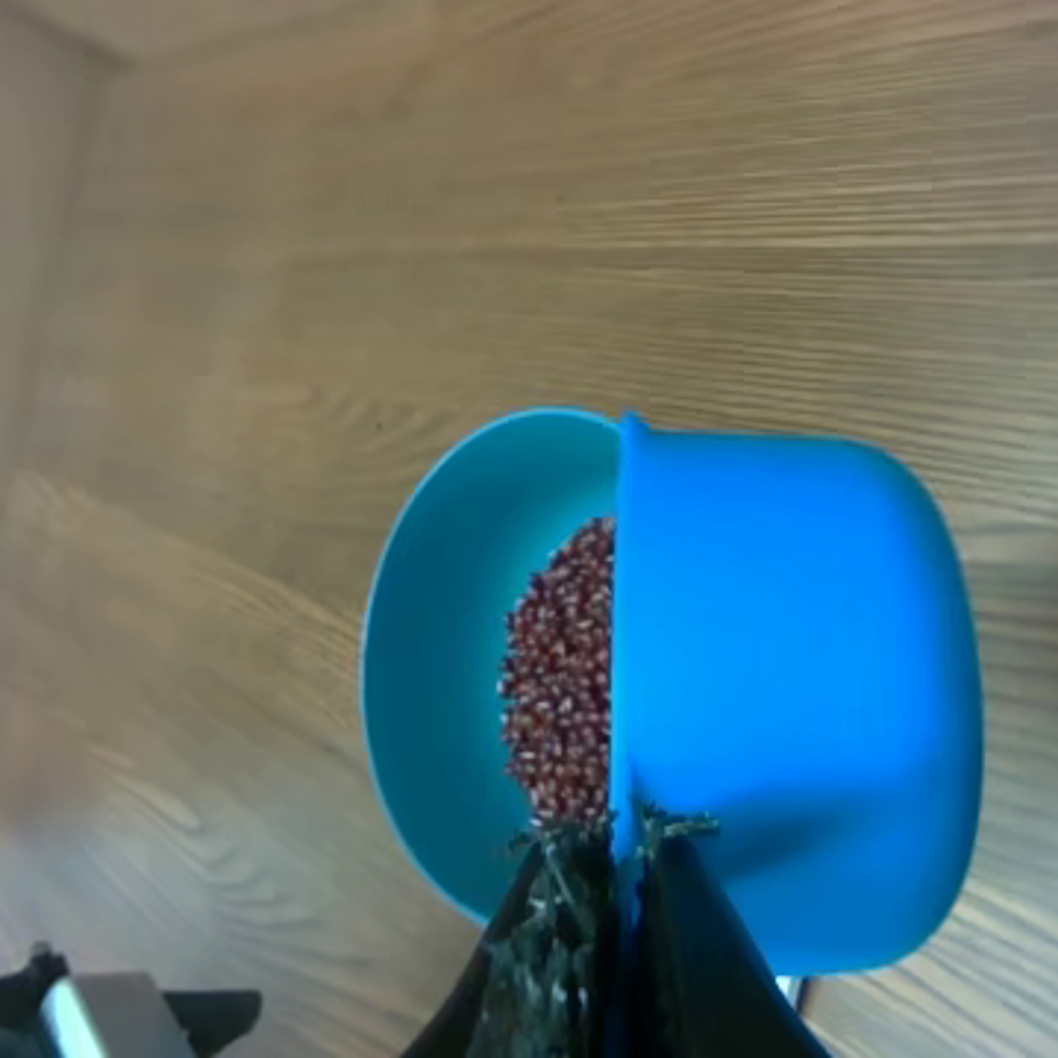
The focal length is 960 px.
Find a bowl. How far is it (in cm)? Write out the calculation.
Location: (521, 483)
Opposite edges: (409, 857), (530, 408)
Apparent span = sqrt((530 - 409)**2 + (857 - 408)**2) = 465 px
Real span ~ 16.0 cm
Distance from the camera = focal length * real span / apparent span = 960 * 16.0 / 465 = 33.0 cm
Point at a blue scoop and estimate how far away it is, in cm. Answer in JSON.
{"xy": [797, 709], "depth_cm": 10.3}
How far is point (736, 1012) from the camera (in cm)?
5.9
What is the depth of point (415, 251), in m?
0.545
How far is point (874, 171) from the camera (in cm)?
37.0
